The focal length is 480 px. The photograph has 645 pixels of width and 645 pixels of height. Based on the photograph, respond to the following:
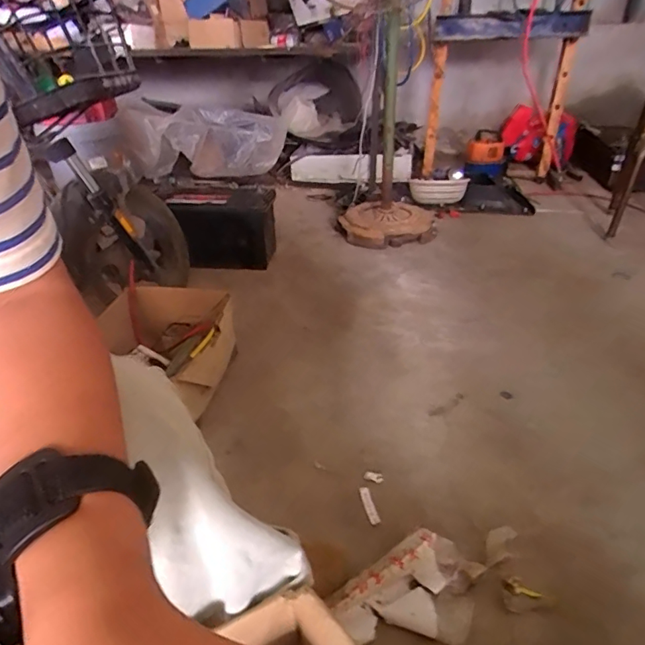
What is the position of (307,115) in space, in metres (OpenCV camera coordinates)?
(-0.078, -1.080, 2.498)

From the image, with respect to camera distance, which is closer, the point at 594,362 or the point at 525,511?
the point at 525,511

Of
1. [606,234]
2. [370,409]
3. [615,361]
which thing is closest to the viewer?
[370,409]

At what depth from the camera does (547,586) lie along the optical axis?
26.33 inches

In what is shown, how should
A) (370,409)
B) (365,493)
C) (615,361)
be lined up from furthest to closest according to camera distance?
1. (615,361)
2. (370,409)
3. (365,493)

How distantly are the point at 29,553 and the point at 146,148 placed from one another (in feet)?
7.125

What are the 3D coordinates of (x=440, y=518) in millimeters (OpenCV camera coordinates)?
(184, 307, 749)

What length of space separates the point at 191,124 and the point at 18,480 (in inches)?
83.26

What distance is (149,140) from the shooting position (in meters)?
2.063

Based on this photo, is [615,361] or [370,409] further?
[615,361]

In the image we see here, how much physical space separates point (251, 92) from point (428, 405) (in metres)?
2.242

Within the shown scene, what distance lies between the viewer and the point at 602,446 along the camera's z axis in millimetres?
886

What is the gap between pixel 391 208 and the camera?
177.4cm

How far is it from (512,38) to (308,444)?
2.083 meters

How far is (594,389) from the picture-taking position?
1011 millimetres

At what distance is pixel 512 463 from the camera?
84.3 centimetres

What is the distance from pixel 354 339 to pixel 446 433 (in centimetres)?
36.6

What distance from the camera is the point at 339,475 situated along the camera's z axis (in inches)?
32.71

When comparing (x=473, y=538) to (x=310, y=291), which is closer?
(x=473, y=538)

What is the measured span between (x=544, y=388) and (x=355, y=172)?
143.3 centimetres

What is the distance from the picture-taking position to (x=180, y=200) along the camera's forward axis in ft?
4.782

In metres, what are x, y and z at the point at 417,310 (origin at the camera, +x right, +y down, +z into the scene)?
(0.254, -0.033, 1.278)

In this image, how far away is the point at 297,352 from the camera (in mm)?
1151
